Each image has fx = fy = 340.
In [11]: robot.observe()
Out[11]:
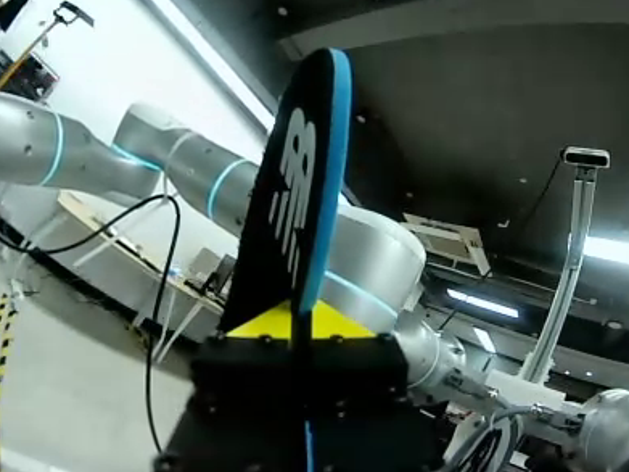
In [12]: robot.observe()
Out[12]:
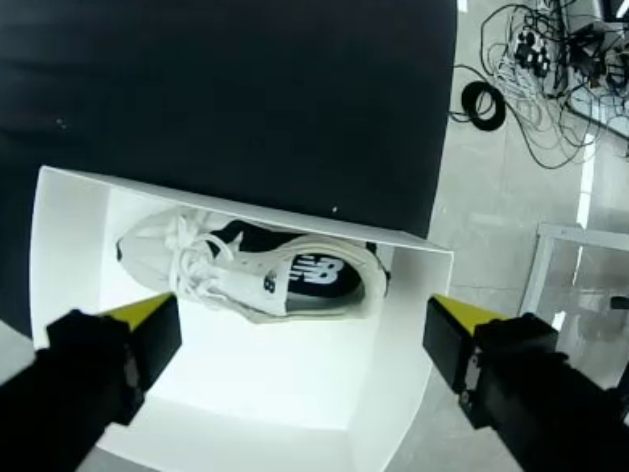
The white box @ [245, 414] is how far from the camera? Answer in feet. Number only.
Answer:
1.4
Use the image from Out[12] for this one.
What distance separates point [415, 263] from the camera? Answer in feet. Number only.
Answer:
1.1
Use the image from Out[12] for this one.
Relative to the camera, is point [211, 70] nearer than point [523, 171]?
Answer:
yes
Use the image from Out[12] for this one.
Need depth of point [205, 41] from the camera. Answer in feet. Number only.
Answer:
1.2
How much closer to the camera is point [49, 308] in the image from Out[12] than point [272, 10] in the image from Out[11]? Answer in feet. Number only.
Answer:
7.8
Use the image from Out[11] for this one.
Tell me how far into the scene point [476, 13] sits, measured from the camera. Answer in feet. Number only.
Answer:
5.0
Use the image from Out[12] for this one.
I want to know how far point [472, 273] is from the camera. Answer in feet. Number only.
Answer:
4.1
